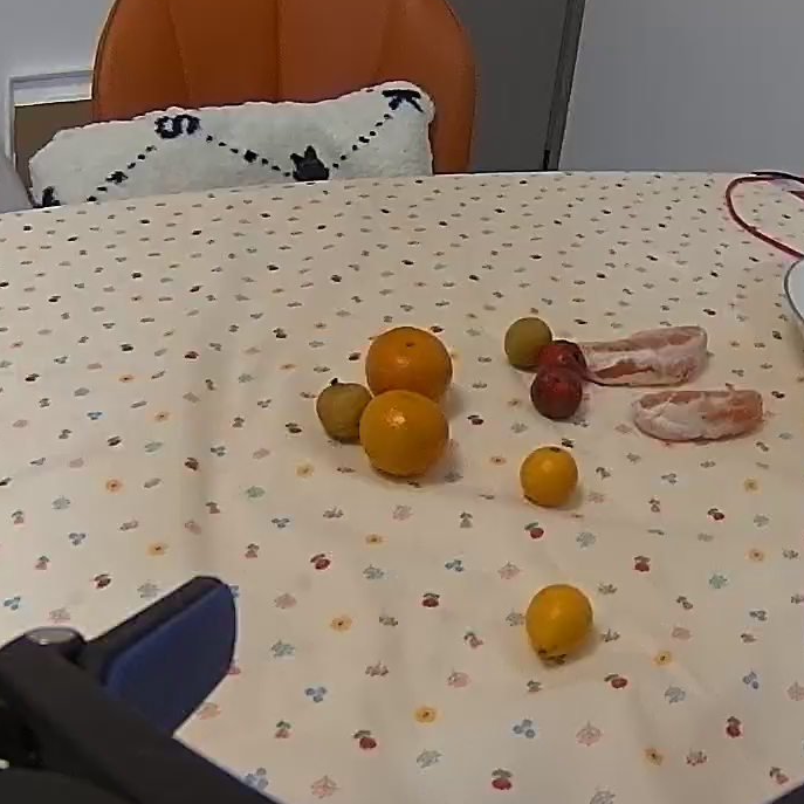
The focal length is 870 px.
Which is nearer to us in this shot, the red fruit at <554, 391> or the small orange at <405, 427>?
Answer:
The small orange.
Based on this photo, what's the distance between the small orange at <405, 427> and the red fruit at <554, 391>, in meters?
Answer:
0.090 m.
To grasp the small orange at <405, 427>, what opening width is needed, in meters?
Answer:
0.037 m.
